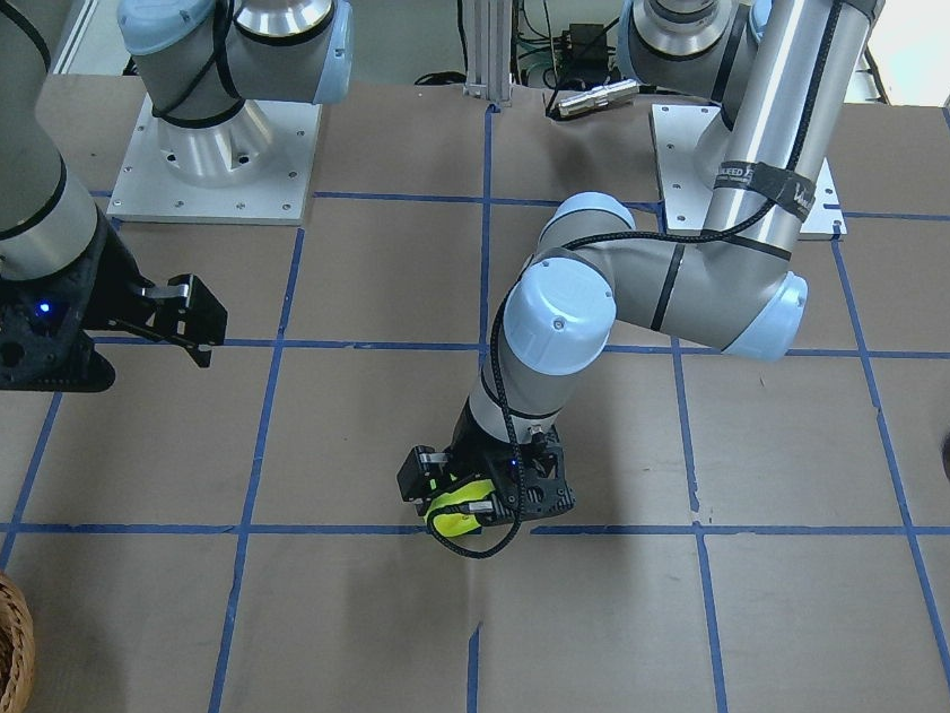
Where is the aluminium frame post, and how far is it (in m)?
(489, 22), 1.088 m
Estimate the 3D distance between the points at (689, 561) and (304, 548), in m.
0.411
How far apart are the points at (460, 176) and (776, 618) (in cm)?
71.2
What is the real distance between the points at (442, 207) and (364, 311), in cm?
20.0
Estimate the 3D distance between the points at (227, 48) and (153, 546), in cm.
56.8
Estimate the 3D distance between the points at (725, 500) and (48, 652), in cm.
71.2
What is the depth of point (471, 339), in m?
0.976
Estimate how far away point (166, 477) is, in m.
0.866
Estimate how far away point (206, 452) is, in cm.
88.3
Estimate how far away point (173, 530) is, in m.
0.836
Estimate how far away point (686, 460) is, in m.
0.907
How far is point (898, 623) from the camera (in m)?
0.827
